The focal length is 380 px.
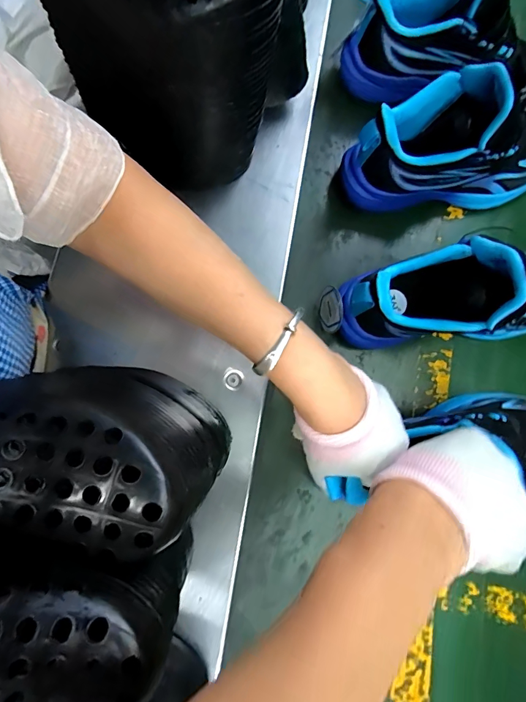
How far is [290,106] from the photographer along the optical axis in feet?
1.405

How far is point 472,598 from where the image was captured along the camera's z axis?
0.387 meters

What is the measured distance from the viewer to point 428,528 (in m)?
0.218

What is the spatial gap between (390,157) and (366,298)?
145 millimetres

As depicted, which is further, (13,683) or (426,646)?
(426,646)

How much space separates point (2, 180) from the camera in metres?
0.178

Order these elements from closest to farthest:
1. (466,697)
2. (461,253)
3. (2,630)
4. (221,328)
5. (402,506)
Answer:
(2,630)
(402,506)
(221,328)
(461,253)
(466,697)

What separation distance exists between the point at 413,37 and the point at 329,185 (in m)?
0.152

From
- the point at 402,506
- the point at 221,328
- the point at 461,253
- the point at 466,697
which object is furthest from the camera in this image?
the point at 466,697

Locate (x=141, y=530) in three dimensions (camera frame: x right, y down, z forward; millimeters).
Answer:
(-65, 94, 206)

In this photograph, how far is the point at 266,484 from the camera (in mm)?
395

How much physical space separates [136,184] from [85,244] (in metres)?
0.054

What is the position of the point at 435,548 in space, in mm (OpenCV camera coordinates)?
(91, 104, 212)

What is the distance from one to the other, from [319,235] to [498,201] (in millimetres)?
198

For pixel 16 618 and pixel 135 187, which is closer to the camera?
pixel 16 618

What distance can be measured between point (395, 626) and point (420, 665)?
0.264 metres

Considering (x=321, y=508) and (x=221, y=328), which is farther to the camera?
(x=321, y=508)

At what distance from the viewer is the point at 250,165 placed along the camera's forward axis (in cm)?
41.6

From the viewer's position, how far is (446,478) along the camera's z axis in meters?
0.236

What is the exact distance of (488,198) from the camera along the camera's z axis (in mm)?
414

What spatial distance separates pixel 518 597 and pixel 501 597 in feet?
0.054

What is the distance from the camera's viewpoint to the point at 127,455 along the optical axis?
0.702 ft

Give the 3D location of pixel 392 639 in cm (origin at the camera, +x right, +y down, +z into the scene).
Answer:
(5.9, 13.0, 18.4)
